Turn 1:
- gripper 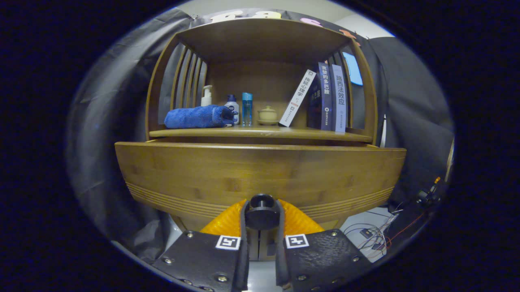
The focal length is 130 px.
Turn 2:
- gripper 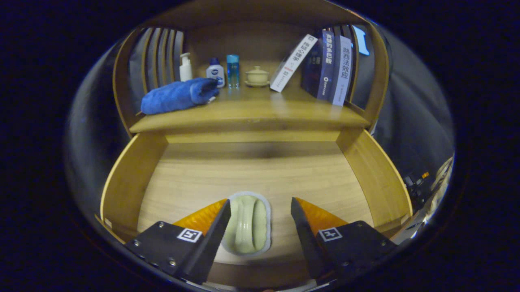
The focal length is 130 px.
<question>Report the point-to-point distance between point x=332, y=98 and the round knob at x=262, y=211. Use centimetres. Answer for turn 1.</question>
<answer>39.2cm.</answer>
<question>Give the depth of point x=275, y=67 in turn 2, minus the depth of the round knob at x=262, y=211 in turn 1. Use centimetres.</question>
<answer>30.5cm.</answer>
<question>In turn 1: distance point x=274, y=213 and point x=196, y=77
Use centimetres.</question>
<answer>56.4cm.</answer>
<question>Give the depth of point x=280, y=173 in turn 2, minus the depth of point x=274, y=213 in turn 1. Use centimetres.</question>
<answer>15.9cm.</answer>
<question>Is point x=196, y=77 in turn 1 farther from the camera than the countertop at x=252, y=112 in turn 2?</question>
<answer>Yes.</answer>
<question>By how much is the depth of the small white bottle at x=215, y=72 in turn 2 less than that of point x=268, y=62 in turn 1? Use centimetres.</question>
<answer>15.2cm.</answer>
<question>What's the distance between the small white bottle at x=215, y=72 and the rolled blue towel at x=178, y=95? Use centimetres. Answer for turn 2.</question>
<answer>22.7cm.</answer>
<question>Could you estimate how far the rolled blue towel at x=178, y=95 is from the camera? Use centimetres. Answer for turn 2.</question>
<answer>19.7cm.</answer>
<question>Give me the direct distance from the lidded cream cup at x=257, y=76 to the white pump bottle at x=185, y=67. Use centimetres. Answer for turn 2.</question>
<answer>24.4cm.</answer>
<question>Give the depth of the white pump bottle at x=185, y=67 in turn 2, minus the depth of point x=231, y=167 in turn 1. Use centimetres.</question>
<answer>15.5cm.</answer>
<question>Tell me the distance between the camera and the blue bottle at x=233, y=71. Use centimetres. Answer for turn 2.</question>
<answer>34.3cm.</answer>
